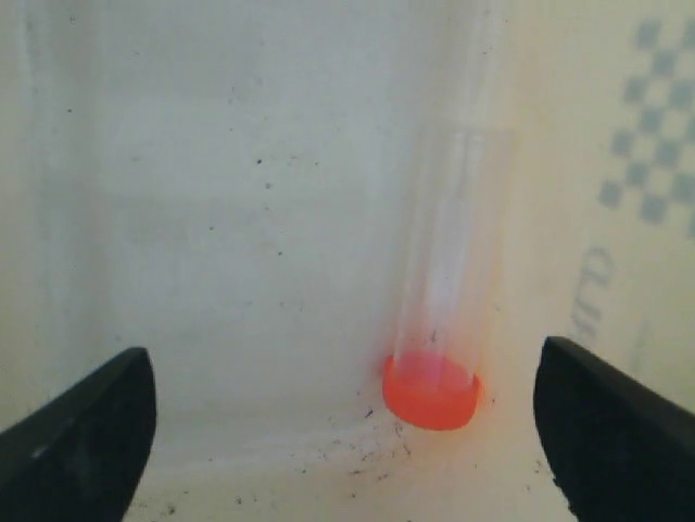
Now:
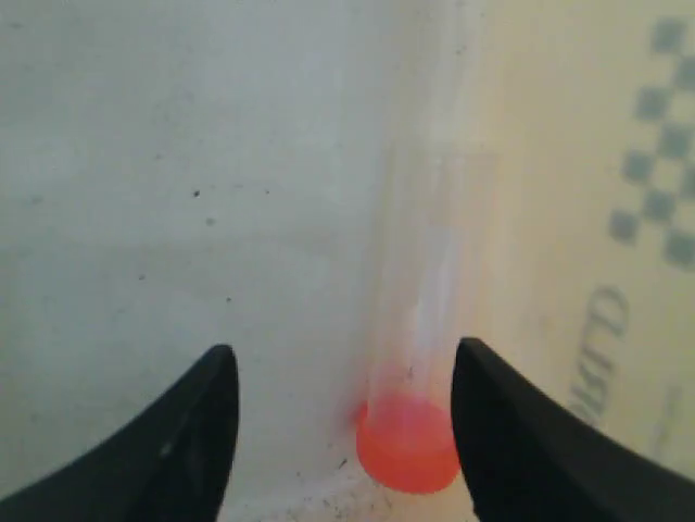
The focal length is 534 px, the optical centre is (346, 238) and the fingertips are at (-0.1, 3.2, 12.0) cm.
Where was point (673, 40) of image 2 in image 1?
[653, 37]
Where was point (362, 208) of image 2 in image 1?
[396, 180]
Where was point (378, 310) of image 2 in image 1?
[405, 270]
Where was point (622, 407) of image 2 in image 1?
[605, 345]
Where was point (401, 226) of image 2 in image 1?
[428, 198]
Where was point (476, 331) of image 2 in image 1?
[489, 291]
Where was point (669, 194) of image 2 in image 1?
[646, 164]
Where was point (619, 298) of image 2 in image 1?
[606, 255]
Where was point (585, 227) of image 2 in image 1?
[582, 197]
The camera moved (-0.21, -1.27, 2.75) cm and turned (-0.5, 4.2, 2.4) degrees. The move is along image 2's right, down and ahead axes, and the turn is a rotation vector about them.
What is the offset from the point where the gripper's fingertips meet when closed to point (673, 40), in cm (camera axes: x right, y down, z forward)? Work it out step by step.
In image 1: (653, 37)
Lens distortion: small
With the camera's turn undone = (653, 37) rotated by (0.5, -4.2, -2.4) degrees = (596, 28)
Shift in x = 596 - 673 = -77 px
Pixels from centre = 596 - 346 = 250 px
Depth = (focal length · move right - pixels from centre · move ahead) / shift = (534 · (-0.21) - 250 · 2.75) / (-77) = (-112.14 - 687.5) / (-77) = -799.64 / (-77) = 10.4 cm
Right of the camera = (x - centre x) · depth / focal length = (673 - 346) · 10.4 / 534 = 6.4 cm
Down from the camera = (y - centre y) · depth / focal length = (40 - 238) · 10.4 / 534 = -3.9 cm
From the fingertips = (right, down, depth) - fingertips = (6.4, -3.9, 10.4) - (-0.1, 3.2, 12.0) = (6.5, -7.1, -1.6) cm
If I closed now, would that point be between the fingertips? no
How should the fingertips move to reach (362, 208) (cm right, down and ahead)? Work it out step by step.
In image 1: (396, 180)
Lens distortion: small
With the camera's turn undone = (396, 180) rotated by (0.5, -4.2, -2.4) degrees = (354, 174)
Shift in y = 174 - 208 = -34 px
Pixels from centre = 174 - 238 = -64 px
Depth = (focal length · move down - pixels from centre · move ahead) / shift = (534 · (-1.27) - (-64) · 2.75) / (-34) = (-678.18 - (-176)) / (-34) = -502.18 / (-34) = 14.8 cm
Right of the camera = (x - centre x) · depth / focal length = (362 - 346) · 14.8 / 534 = 0.4 cm
Down from the camera = (y - centre y) · depth / focal length = (208 - 238) · 14.8 / 534 = -0.8 cm
From the fingertips = (right, down, depth) - fingertips = (0.4, -0.8, 14.8) - (-0.1, 3.2, 12.0) = (0.5, -4.0, 2.8) cm
If I closed now, would that point be between the fingertips? no
